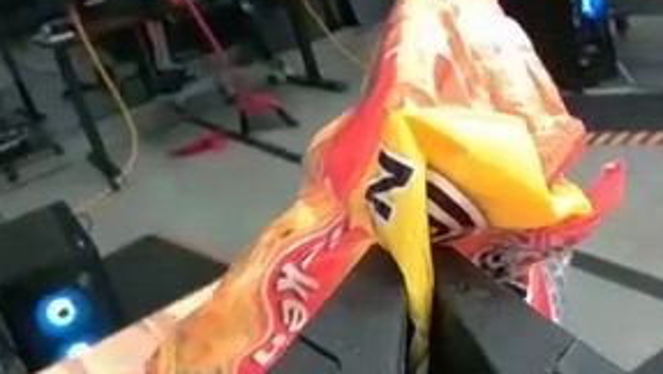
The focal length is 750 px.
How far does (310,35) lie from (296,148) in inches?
63.82

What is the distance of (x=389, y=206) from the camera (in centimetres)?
9.7

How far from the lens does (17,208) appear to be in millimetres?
3885

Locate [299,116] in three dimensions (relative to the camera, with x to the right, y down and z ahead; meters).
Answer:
(-0.168, -0.377, 4.020)

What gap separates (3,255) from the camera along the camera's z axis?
1758mm

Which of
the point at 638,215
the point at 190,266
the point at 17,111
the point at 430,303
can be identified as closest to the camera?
the point at 430,303

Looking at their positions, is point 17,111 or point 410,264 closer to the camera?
point 410,264

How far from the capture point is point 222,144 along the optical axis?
3990 mm

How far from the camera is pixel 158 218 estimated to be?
10.521 feet

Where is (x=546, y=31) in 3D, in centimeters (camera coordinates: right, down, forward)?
(91.5, -66.4, 315.7)

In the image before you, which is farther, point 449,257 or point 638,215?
point 638,215

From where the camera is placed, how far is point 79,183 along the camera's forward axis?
3.991 metres

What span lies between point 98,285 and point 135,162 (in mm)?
2503

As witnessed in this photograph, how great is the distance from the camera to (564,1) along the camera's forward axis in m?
3.026

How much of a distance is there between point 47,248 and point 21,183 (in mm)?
2815

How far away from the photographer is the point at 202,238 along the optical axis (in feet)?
9.410

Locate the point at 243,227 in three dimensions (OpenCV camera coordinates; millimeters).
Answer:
(-325, 149, 2850)

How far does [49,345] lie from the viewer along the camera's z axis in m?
1.656

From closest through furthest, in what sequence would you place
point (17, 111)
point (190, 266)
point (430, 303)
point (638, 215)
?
1. point (430, 303)
2. point (638, 215)
3. point (190, 266)
4. point (17, 111)

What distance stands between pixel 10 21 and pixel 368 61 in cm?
212.8

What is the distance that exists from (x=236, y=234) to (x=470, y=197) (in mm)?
2733

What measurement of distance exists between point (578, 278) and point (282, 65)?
3139 mm
